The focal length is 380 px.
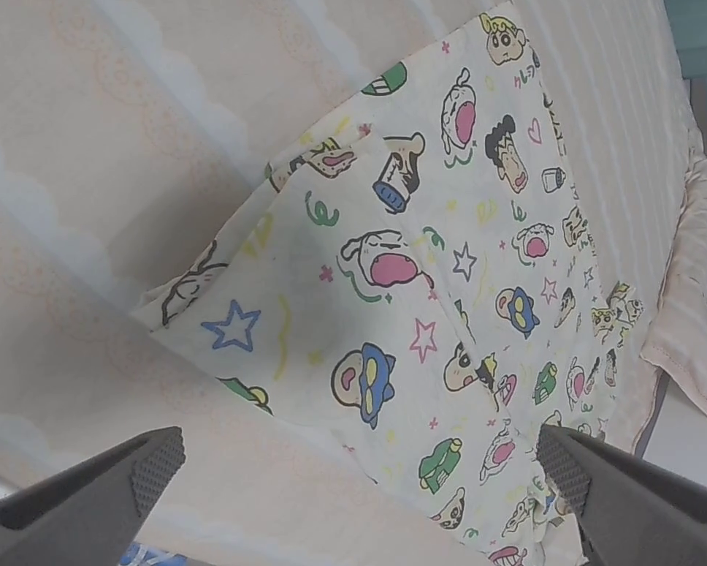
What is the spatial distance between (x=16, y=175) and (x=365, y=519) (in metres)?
0.28

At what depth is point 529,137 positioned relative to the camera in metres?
0.28

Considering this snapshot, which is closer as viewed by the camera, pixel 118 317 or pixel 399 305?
pixel 118 317

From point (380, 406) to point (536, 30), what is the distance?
0.34 m

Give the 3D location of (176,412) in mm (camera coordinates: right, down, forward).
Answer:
(-79, 59, 156)

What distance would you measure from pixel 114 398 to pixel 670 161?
1019 millimetres

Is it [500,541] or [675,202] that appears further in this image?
[675,202]

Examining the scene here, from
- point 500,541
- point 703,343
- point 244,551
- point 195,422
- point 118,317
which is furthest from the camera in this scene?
point 703,343

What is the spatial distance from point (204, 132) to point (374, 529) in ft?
0.89

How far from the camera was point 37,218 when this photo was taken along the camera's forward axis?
4.48 inches

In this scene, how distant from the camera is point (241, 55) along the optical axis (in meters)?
0.15

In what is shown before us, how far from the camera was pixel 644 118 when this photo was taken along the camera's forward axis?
20.34 inches

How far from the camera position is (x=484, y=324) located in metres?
0.28

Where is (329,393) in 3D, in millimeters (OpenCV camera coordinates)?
(-12, 55, 187)

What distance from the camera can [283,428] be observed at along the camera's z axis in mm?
190

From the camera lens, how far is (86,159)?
0.12 metres

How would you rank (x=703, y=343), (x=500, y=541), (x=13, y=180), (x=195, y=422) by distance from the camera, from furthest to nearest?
(x=703, y=343), (x=500, y=541), (x=195, y=422), (x=13, y=180)

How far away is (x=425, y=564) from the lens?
29.8cm

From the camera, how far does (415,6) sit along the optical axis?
198mm

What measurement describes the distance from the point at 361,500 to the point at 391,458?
0.04 m

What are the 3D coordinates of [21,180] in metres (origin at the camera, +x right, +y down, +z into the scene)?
(-0.122, -0.035, 0.108)

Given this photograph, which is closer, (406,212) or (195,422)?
(195,422)

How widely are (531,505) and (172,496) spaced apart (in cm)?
36.1
